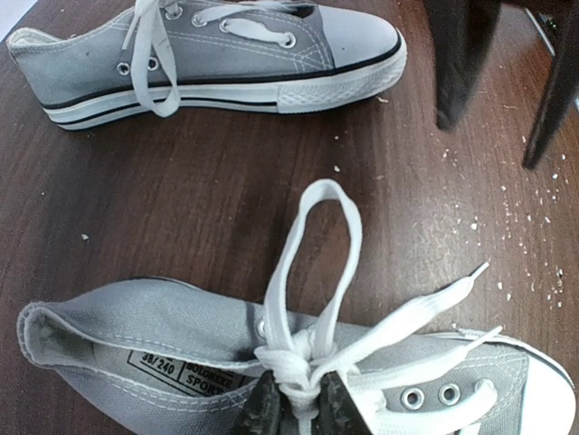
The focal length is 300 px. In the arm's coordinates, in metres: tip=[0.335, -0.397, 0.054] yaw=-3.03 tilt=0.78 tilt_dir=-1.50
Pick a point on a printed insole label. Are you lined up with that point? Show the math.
Printed insole label: pixel (192, 378)
Going straight down, the gripper lands at: (300, 385)
Error right in the image ≈ -0.038 m
Error up in the image ≈ -0.001 m
Image right, in the arm's axes = (cos(yaw), sin(yaw)) = (cos(-3.03), sin(-3.03)) = (-0.994, -0.111)
Image up, in the arm's axes = (-sin(yaw), cos(yaw)) = (0.111, -0.994)
Move = error right × image right + error up × image up = -0.038 × (-0.994, -0.111) + (-0.001) × (0.111, -0.994) = (0.038, 0.005) m
New position = tip + move = (0.335, -0.397) + (0.038, 0.005) = (0.373, -0.392) m
Distance to move = √(0.038² + 0.005²) = 0.038 m
Lined up (within 0.02 m)? 0.038 ≥ 0.02, so no
